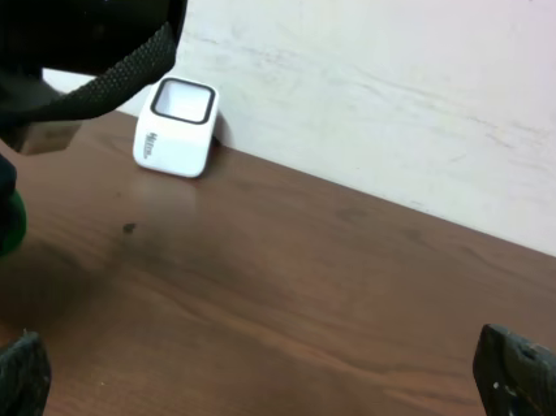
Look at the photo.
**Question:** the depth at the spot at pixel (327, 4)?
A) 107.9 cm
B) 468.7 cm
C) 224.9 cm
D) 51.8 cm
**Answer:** D

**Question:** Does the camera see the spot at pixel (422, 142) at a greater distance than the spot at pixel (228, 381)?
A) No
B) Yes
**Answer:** B

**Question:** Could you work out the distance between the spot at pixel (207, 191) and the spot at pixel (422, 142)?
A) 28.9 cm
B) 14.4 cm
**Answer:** A

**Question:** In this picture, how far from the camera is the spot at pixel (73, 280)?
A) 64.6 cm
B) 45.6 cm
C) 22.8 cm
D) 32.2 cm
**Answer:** D

